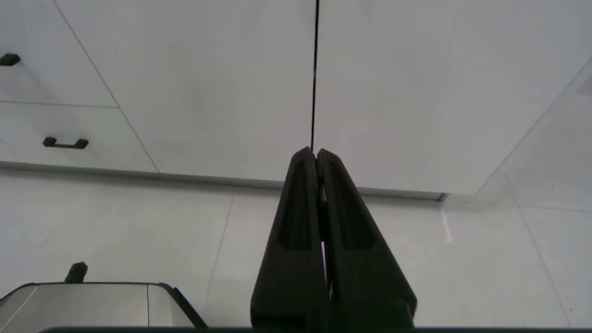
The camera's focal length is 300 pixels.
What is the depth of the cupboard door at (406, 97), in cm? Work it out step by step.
True size ≈ 35.1 cm
Edges: (318, 97), (556, 97)
Apparent size = 556 − 318 = 238 px
Depth = focal length × true size ÷ apparent size = 300 × 35.1 ÷ 238 = 44.2 cm
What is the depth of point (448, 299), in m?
0.637
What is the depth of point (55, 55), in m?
0.504
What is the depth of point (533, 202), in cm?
77.8
